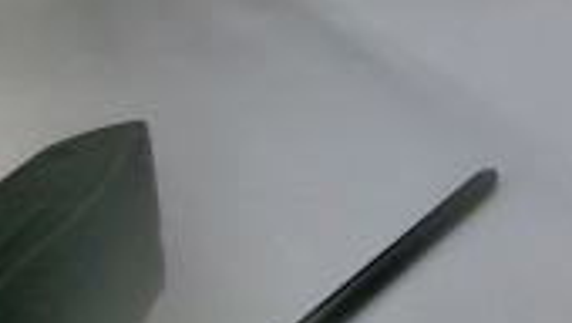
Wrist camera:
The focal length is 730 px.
Prompt: I'd like the distance from the camera to the point at (452, 82).
1) 28.9 centimeters
2) 44.5 centimeters
Response: 1)

Prompt: I'd like the distance from the camera to the point at (469, 62).
1) 61.0 centimeters
2) 124.0 centimeters
3) 30.0 centimeters
4) 252.2 centimeters
Response: 3)

Prompt: I'd like the distance from the camera to the point at (183, 142).
1) 28.9 centimeters
2) 13.5 centimeters
3) 61.6 centimeters
Response: 1)

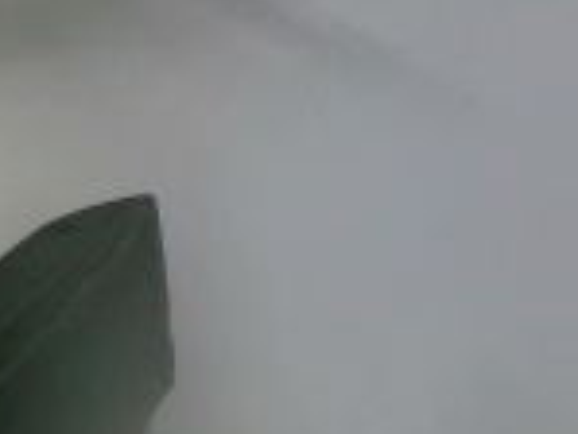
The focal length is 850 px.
Prompt: I'd like the distance from the camera to the point at (374, 319).
1) 5.1 centimeters
2) 2.4 centimeters
3) 10.7 centimeters
4) 22.6 centimeters
Response: 4)

Prompt: I'd like the distance from the camera to the point at (471, 261).
1) 23.4 centimeters
2) 11.5 centimeters
Response: 1)

Prompt: I'd like the distance from the camera to the point at (207, 428).
1) 14.9 centimeters
2) 43.0 centimeters
3) 21.2 centimeters
4) 30.2 centimeters
Response: 3)

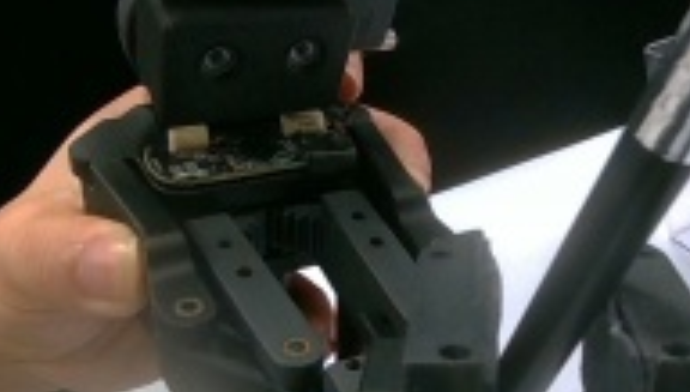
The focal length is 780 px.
Prompt: I'd like the distance from the camera to the point at (336, 329).
1) 19.2 centimeters
2) 34.5 centimeters
3) 62.0 centimeters
Response: 1)

Prompt: I'd like the distance from the camera to the point at (361, 206).
1) 18.2 centimeters
2) 9.3 centimeters
3) 70.3 centimeters
4) 35.8 centimeters
Response: 1)

Prompt: I'd like the distance from the camera to the point at (490, 66).
1) 52.5 centimeters
2) 32.0 centimeters
3) 86.3 centimeters
4) 19.5 centimeters
Response: 3)

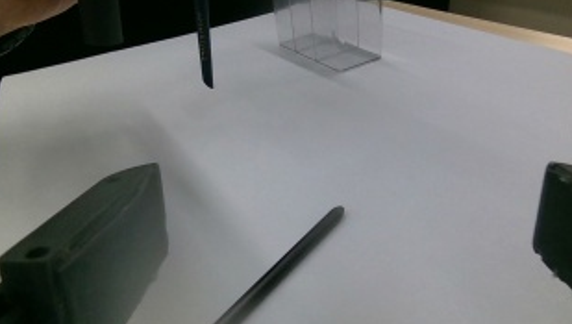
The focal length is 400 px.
Prompt: I'd like the distance from the camera to the point at (82, 219).
1) 6.4 centimeters
2) 11.5 centimeters
Response: 1)

Prompt: I'd like the distance from the camera to the point at (571, 128).
1) 26.6 centimeters
2) 50.7 centimeters
Response: 1)

Prompt: I'd like the distance from the camera to the point at (34, 76).
1) 51.0 centimeters
2) 92.6 centimeters
Response: 1)

